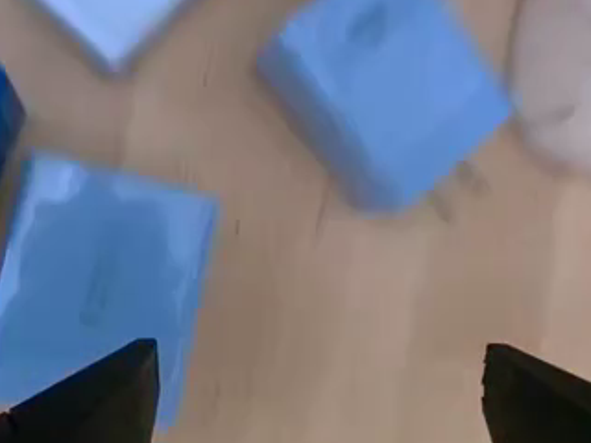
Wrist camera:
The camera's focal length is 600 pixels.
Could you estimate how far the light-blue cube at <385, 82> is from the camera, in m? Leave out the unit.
0.151
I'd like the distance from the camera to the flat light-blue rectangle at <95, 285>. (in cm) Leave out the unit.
13.0
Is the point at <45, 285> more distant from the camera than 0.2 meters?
No.
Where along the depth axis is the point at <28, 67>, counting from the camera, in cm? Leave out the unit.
15.4
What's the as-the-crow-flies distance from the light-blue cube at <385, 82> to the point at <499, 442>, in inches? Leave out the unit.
3.5
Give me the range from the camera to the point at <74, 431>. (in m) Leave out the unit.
0.068
